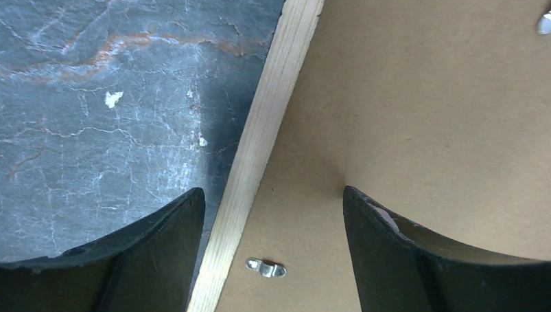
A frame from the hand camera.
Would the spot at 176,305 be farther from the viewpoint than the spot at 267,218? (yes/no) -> No.
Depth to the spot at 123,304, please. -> 2.7in.
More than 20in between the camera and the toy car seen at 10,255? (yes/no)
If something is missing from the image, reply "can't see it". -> can't see it
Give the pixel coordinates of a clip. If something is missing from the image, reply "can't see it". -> 266,268
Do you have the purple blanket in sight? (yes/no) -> No.
